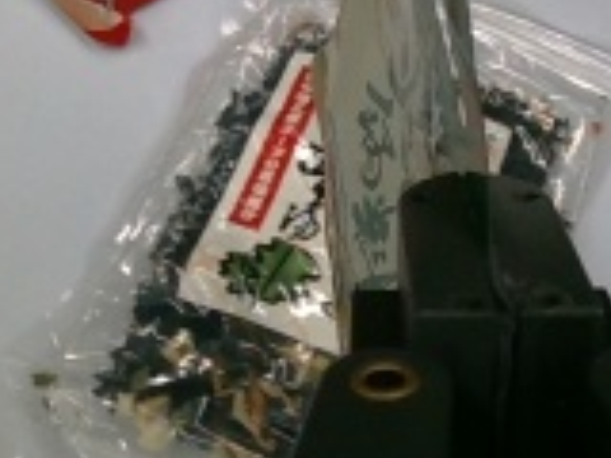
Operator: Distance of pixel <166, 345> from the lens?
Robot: approx. 31.0 cm
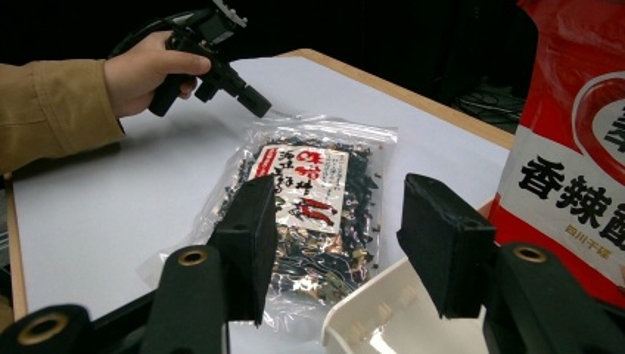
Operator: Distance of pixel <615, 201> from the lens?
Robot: approx. 17.8 cm
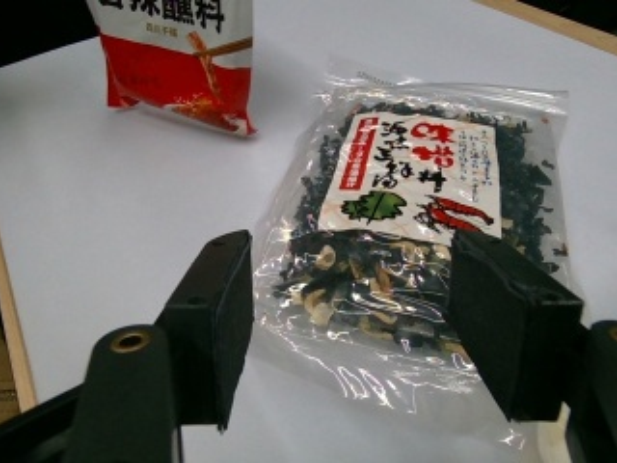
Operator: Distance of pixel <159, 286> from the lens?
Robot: approx. 25.1 cm
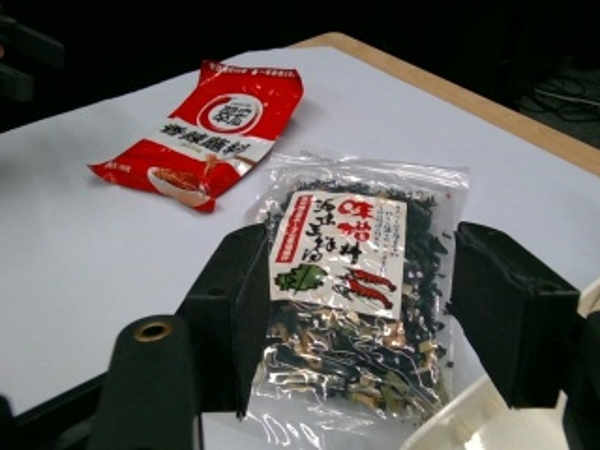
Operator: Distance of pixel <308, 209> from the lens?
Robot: approx. 34.4 cm
